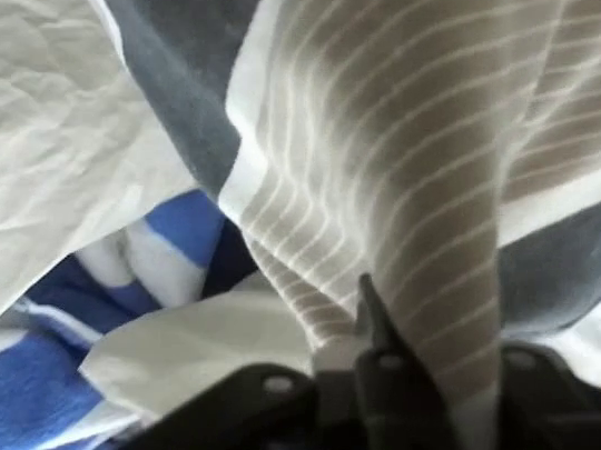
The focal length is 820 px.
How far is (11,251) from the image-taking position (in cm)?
43.9

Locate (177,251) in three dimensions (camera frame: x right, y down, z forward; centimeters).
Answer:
(-7.9, 1.7, 52.3)

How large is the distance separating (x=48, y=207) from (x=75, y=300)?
0.120 meters

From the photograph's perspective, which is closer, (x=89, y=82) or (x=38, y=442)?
(x=89, y=82)

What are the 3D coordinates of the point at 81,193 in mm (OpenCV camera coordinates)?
(-120, -17, 441)

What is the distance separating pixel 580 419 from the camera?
10.6 centimetres

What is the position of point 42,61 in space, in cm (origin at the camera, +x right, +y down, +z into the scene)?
(-13.4, -8.5, 42.0)

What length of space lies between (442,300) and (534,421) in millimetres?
23

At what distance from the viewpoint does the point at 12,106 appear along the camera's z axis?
0.420 meters

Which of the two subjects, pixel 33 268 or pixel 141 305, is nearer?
pixel 33 268

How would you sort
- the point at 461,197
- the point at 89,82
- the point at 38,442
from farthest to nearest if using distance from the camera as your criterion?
the point at 38,442
the point at 89,82
the point at 461,197

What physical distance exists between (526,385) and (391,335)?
2.1 cm

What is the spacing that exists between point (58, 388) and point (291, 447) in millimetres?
433

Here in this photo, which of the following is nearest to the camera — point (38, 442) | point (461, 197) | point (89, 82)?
point (461, 197)

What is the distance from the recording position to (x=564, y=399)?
117 mm

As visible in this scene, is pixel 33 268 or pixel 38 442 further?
pixel 38 442

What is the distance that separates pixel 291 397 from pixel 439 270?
0.098 feet

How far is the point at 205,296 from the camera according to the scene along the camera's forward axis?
0.539 metres

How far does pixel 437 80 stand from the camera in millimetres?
125

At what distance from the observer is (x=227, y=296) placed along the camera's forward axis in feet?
1.677

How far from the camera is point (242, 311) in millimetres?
503

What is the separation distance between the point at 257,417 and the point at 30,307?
1.460 ft

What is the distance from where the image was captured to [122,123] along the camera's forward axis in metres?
0.440
